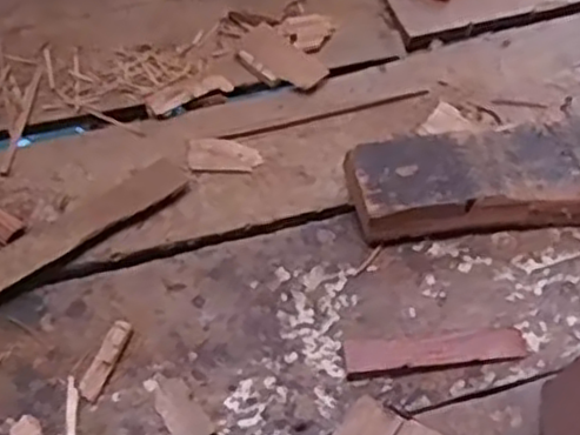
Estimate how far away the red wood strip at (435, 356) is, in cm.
58.4
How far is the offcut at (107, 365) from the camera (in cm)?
56.8
